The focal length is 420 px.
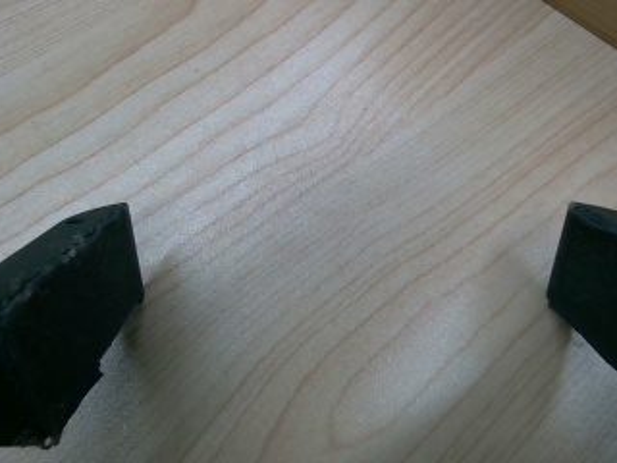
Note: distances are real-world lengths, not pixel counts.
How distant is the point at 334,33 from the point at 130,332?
0.324 feet

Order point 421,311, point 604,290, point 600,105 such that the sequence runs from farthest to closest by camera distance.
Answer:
point 600,105 > point 421,311 > point 604,290

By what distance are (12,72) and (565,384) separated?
6.38 inches

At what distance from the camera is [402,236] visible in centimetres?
10.0

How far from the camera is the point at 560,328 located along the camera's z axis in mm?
91

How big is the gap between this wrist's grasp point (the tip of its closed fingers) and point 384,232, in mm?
13

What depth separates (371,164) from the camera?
0.107 meters

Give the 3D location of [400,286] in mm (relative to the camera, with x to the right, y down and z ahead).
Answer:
(21, 13, 95)

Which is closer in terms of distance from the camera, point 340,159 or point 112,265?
point 112,265

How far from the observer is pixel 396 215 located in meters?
0.102

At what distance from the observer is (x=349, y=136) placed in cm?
11.0

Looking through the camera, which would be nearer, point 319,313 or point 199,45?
point 319,313

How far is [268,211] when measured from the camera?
4.04 inches

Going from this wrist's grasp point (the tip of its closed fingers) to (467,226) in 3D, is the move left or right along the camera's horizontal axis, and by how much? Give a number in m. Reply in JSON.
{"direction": "right", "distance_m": 0.027}

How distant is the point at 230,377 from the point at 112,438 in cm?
2.6

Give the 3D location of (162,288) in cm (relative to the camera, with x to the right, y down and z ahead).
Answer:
(-3.3, 1.3, 9.6)

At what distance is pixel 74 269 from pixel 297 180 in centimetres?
5.5

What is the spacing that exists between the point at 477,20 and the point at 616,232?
0.287 feet

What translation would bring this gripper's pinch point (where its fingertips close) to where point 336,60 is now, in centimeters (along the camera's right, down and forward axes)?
(-0.4, -5.1, 0.9)

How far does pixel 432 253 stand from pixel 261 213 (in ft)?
0.138

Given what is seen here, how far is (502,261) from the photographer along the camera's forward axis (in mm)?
97

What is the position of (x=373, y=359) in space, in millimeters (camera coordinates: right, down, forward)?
(14, 27, 89)

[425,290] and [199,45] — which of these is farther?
[199,45]

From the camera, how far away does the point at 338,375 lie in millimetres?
88

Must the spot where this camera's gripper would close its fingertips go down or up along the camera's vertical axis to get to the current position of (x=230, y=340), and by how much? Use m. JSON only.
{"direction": "down", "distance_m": 0.022}

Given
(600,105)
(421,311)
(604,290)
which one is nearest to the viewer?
(604,290)

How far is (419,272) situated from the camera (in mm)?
96
